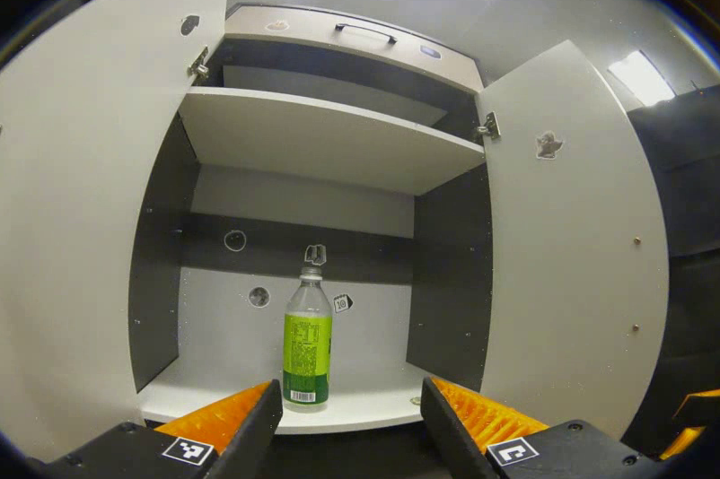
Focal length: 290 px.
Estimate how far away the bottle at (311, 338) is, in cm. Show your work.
Actual size ≈ 5.5 cm
Endpoints: (283, 337), (330, 340)
Apparent size = √((330 - 283)² + (340 - 337)²) = 47 px
Depth = focal length · actual size / apparent size = 290 · 5.5 / 47 = 33.9 cm
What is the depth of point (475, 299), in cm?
42.5
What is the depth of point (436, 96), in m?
0.465
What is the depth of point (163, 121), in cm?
21.7
